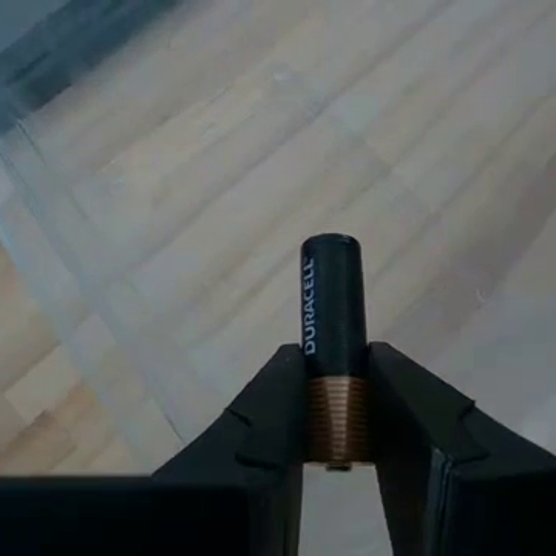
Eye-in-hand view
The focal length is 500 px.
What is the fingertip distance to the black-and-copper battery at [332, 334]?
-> 0.5 inches.
